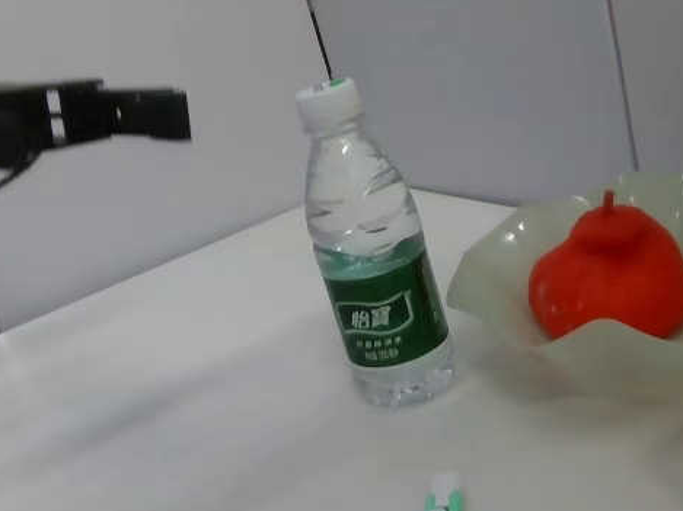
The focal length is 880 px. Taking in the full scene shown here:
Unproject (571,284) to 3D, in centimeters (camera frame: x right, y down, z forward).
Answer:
(12.3, 1.6, 47.1)

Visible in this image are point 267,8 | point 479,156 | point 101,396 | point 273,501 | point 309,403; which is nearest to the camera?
point 273,501

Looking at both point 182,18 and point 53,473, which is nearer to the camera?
point 53,473

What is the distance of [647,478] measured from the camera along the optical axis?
1.233 ft

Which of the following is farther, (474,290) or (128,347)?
(128,347)

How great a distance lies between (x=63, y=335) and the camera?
2.529 ft

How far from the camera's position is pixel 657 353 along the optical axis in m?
0.384

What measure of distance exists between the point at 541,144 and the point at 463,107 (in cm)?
9.4

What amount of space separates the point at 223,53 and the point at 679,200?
49.6 cm

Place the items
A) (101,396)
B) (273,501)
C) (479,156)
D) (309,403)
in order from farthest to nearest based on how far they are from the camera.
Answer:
(479,156) → (101,396) → (309,403) → (273,501)

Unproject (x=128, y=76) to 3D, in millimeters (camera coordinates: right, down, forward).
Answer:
(-201, -169, 846)

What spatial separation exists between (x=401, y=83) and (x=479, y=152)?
114mm

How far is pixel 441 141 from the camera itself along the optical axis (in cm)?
81.6

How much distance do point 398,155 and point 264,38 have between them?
0.179 metres

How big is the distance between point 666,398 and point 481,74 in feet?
1.216

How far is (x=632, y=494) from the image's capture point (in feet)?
1.213

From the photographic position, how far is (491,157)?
760 millimetres

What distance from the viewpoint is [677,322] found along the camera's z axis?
0.471 m

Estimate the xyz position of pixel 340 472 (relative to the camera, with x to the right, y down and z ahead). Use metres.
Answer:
(-0.001, 0.111, 0.447)

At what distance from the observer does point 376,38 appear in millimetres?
837

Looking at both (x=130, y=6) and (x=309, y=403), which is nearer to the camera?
(x=309, y=403)

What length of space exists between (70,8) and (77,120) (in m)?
0.489

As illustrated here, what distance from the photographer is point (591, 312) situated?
46.1cm
